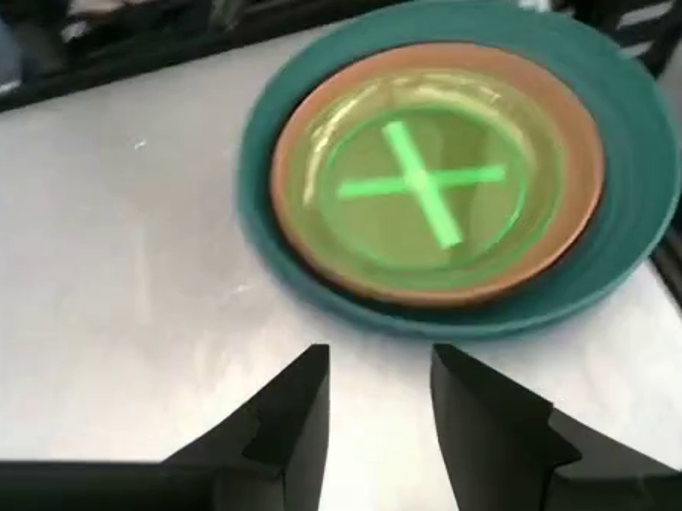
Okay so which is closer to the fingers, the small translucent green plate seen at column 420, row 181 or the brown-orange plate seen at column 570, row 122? Closest is the small translucent green plate.
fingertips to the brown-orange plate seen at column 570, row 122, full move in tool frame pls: Go 0.124 m right, 0.044 m up and 0.195 m forward.
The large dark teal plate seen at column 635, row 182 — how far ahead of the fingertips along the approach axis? Around 0.165 m forward.
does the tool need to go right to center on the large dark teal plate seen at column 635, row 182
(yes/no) yes
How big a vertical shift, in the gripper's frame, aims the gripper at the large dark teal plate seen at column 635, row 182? Offset is 0.015 m up.
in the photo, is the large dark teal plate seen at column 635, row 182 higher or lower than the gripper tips In the photo, the large dark teal plate seen at column 635, row 182 appears higher than the gripper tips.
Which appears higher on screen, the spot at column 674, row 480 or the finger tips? The finger tips are higher in the picture.
